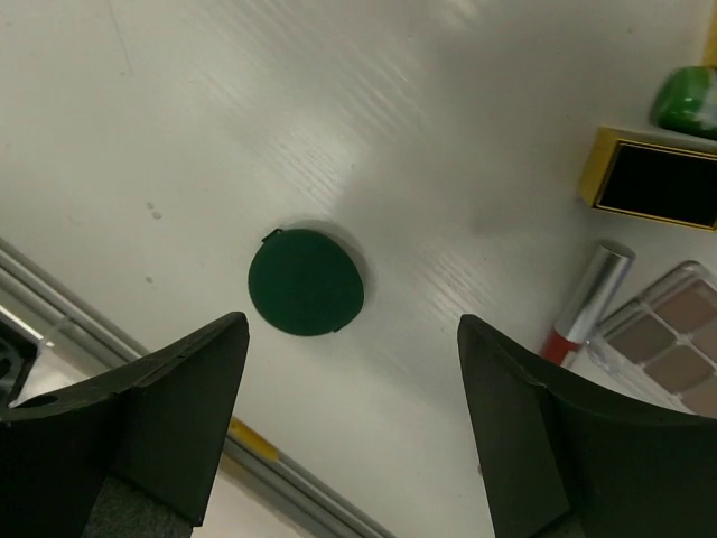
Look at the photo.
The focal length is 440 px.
Q: Less than 4 inches between the lens and the brown-pink palette strip seen at <661, 359>?
A: no
Q: What's the depth of the round dark-green disc seen at <305, 280> in this frame? Answer in inches.
A: about 7.6 inches
Q: Along the viewing direction, how far away is the spot at pixel <53, 492>? Answer in inches.
A: about 2.4 inches
Q: What depth would a depth sensor at the camera report for the pink stick seen at <576, 308>? Answer in inches.
A: about 6.7 inches
Q: What distance separates the spot at pixel <489, 156> from the camera? Answer in inches.
A: about 6.2 inches
